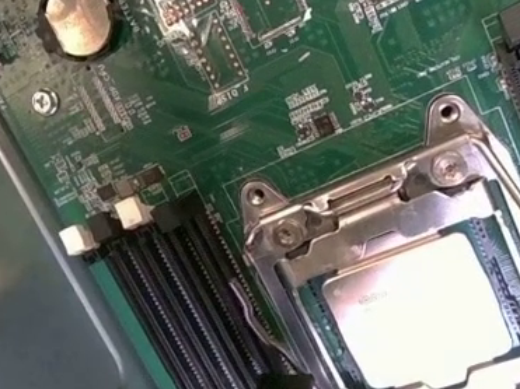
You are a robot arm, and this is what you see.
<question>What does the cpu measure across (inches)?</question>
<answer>1.7 inches or so.</answer>
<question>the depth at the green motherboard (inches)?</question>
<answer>5.9 inches from the camera.</answer>
